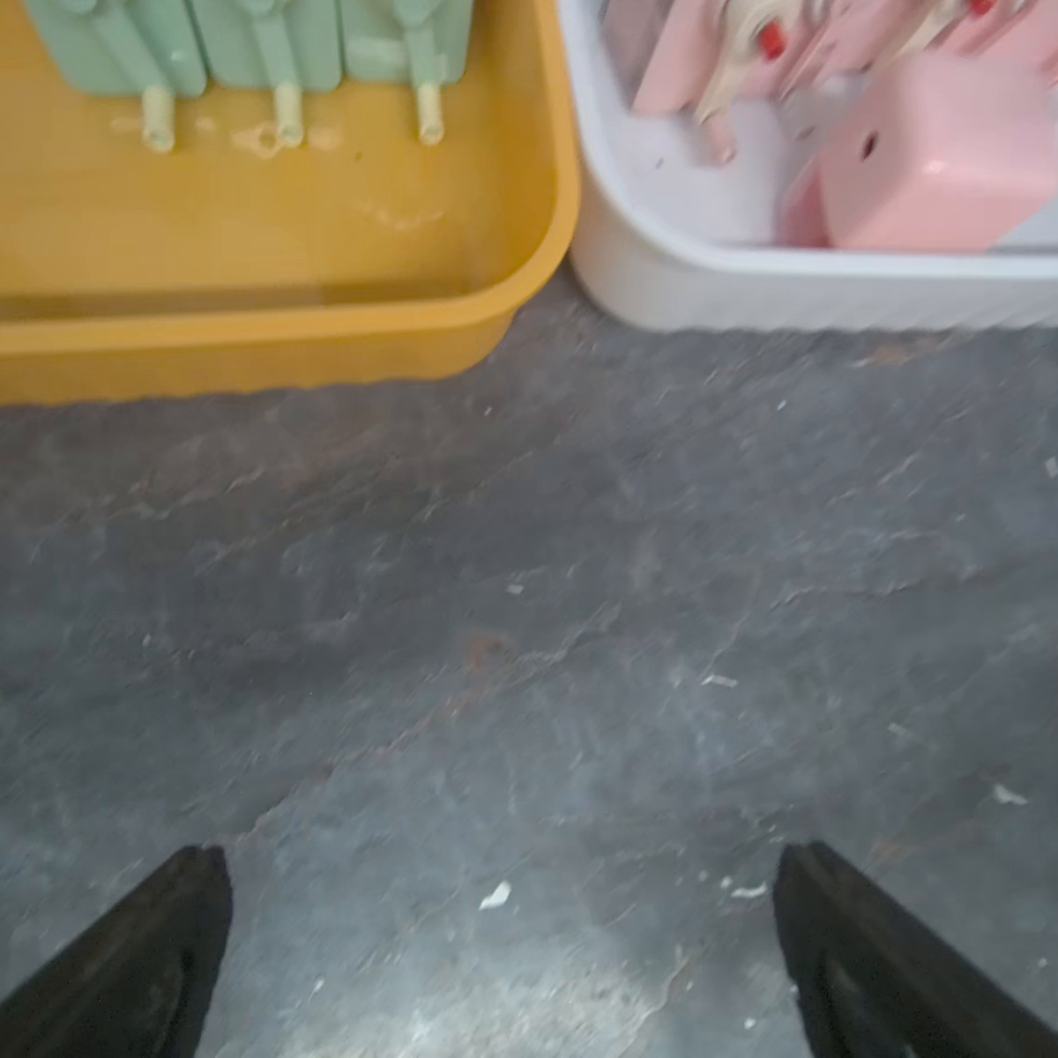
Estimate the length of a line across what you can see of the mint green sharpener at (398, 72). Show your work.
True size ≈ 5.0 cm
Edges: (347, 72), (463, 72)
Size in pixels = 463 − 347 = 116 px
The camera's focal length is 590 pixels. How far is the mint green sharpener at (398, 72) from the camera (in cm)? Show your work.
Distance = focal length × true size / size in pixels = 590 × 5.0 / 116 = 25.4 cm
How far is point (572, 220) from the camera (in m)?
0.189
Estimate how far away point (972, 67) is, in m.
0.218
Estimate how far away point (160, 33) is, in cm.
22.0
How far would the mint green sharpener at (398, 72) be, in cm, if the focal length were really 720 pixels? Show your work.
Distance = focal length × true size / size in pixels = 720 × 5.0 / 116 = 31.0 cm
